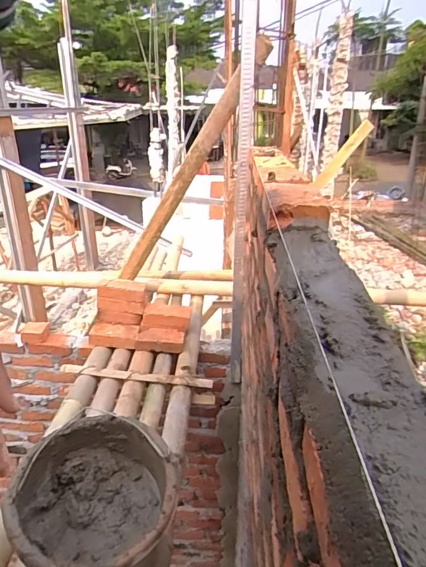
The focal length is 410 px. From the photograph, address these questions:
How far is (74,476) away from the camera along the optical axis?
742 mm

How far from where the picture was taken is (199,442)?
167.2 centimetres

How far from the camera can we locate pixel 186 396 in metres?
1.139

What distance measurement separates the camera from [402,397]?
22.9cm

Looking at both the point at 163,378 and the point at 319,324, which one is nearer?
the point at 319,324

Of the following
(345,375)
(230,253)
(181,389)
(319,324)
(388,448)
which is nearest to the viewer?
(388,448)

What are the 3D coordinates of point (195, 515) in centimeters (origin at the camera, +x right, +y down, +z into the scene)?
(-7.6, 99.2, 176.4)

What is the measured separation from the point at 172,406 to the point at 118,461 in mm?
297

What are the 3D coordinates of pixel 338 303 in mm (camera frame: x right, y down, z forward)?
(106, 17, 348)

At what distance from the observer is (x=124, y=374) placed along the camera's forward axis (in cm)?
122.1

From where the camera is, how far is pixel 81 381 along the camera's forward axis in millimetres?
1176

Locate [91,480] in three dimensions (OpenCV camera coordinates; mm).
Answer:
(-218, 355, 744)

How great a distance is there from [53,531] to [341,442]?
0.647 metres

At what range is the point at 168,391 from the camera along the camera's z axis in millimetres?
1216

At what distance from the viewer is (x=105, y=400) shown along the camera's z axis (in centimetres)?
115.9

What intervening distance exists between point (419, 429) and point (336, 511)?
58 millimetres

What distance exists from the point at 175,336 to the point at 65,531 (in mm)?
734

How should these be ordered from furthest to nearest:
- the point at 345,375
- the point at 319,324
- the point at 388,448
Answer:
the point at 319,324 → the point at 345,375 → the point at 388,448

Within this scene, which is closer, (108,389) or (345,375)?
(345,375)

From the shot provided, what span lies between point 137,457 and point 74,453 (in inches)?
4.65

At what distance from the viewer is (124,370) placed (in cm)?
123.4

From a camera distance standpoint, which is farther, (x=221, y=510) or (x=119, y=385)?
(x=221, y=510)

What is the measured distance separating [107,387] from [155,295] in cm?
56.9
